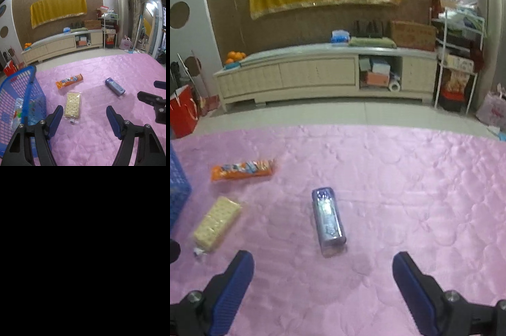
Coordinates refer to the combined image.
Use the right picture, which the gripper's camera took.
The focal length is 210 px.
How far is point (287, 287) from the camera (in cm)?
21.2
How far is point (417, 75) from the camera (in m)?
1.212
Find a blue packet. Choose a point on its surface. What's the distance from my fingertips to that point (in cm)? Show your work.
Where the fingertips would meet: at (324, 255), depth: about 12.9 cm
Blue packet: at (328, 220), depth: about 24.2 cm
Forward = object depth - fingertip depth = 24.2 - 12.9 = 11.3 cm
Right of the fingertips: about 0.6 cm
Down from the fingertips: about -1.0 cm
Straight-line distance = sqrt(forward^2 + right^2 + down^2) = sqrt(11.3^2 + 0.6^2 + (-1.0)^2) = 11.4 cm
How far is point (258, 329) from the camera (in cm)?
18.1
